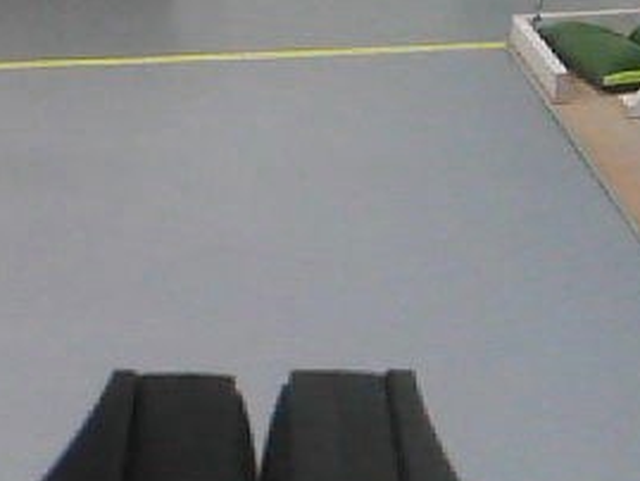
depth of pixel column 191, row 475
I'd say 109mm.
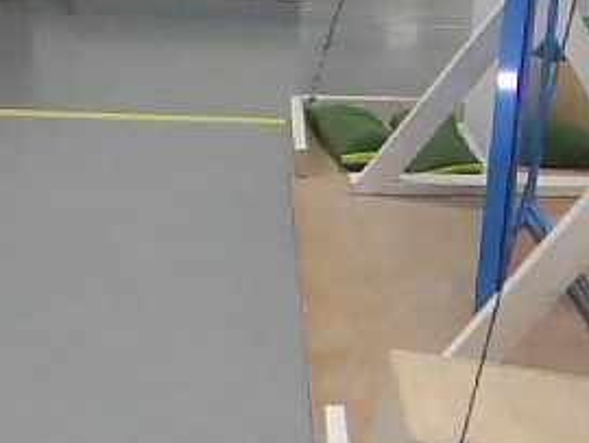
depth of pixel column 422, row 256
I'd say 2445mm.
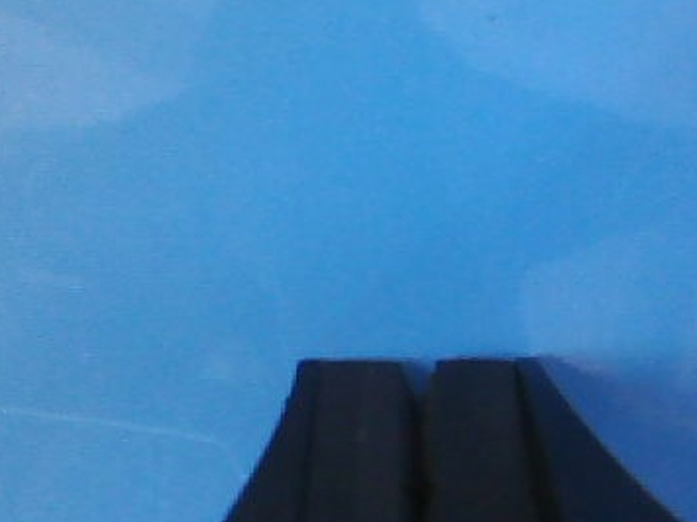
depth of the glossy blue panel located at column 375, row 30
I'd say 106mm.
